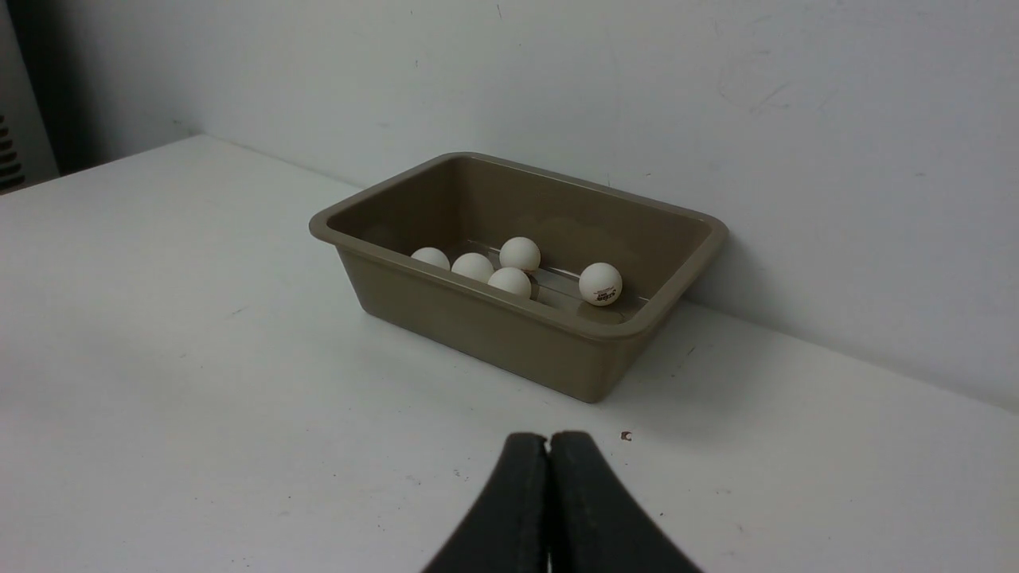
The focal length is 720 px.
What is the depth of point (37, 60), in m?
1.169
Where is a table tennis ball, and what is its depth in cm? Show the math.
Location: (599, 285)
Edge pixels: (579, 284), (622, 284)
Apparent size = 622 - 579 = 43 px
Real size ≈ 3.9 cm
Distance from the camera = focal length * real size / apparent size = 720 * 3.9 / 43 = 65.3 cm
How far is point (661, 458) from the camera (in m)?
0.517
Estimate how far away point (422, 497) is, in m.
0.479
